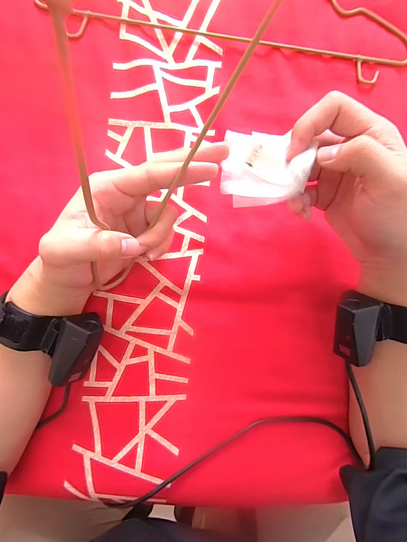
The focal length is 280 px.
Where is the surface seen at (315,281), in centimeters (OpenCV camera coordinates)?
(12.1, 1.2, 30.2)

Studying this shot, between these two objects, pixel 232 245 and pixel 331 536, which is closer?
pixel 232 245

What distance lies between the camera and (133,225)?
0.257m

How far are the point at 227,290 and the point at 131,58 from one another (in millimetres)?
262

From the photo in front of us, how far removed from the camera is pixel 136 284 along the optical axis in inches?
11.83

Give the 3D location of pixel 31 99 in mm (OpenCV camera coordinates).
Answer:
(-178, -178, 292)

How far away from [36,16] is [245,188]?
294 mm

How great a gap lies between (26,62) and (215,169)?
0.818 ft

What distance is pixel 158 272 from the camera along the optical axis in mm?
300

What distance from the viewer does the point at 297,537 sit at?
1.390 feet

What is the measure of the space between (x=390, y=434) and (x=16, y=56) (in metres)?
0.548

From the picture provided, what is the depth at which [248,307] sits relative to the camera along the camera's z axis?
301 mm

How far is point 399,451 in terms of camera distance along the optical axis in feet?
0.939

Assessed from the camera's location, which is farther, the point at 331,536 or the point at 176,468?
the point at 331,536

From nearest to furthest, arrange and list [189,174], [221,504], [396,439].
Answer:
[189,174] → [396,439] → [221,504]

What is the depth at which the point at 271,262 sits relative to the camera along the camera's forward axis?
0.297 metres

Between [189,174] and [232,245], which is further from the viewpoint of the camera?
[232,245]

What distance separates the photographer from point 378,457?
0.970 ft

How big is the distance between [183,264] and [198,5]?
0.272 metres

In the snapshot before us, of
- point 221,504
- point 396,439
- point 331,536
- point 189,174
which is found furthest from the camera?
point 331,536

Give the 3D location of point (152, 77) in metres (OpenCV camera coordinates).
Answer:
(-0.052, -0.200, 0.292)

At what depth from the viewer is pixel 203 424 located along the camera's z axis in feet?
1.029

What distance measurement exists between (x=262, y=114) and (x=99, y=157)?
0.176 m
